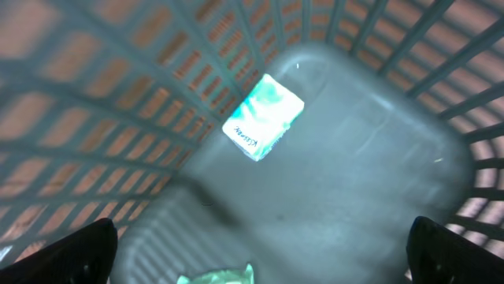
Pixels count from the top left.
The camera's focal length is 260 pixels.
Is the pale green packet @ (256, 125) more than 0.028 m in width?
yes
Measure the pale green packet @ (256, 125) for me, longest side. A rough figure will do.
0.08 m
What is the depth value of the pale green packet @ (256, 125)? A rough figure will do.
0.26 m
